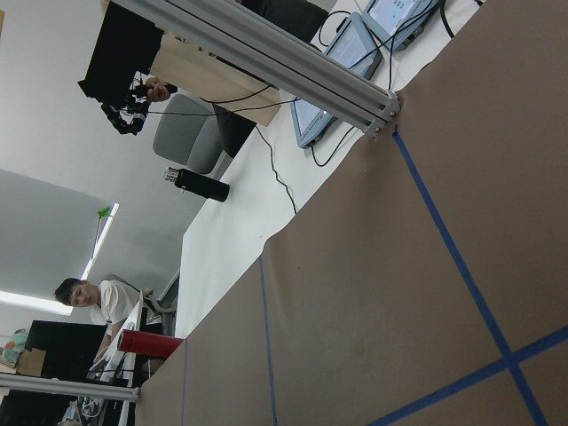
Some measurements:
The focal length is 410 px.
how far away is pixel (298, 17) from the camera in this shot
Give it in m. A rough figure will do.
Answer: 1.37 metres or so.
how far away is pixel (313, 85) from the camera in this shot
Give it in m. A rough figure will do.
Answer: 0.56 metres or so.
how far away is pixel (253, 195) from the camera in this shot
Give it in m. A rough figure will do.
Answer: 1.28 metres or so.
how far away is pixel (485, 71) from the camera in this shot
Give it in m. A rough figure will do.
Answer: 0.50 metres or so.
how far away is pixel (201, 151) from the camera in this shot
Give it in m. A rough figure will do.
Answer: 2.67 metres or so.
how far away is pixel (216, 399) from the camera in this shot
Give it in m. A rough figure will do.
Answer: 0.85 metres or so.
